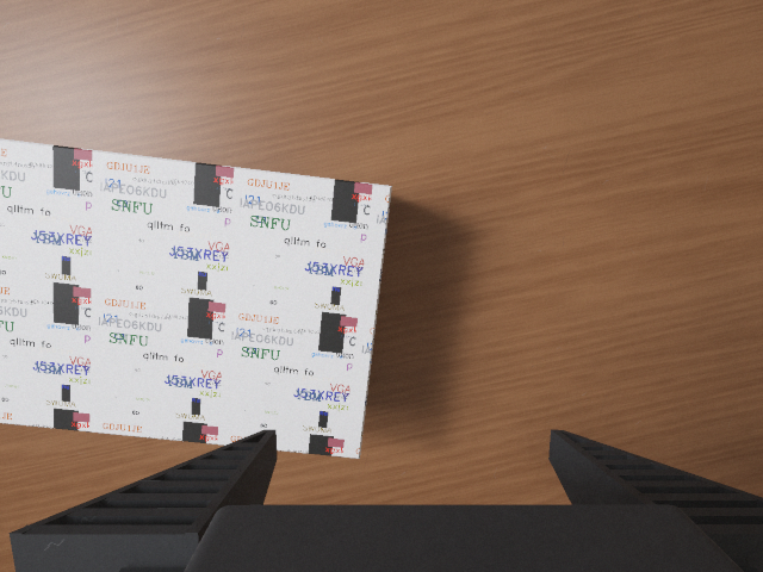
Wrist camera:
The box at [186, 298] sits 127 millimeters from the gripper's fingertips.
Pixel [121, 38] sits 258 millimeters from the gripper's fingertips.
Pixel [60, 478] sits 271 millimeters from the gripper's fingertips.
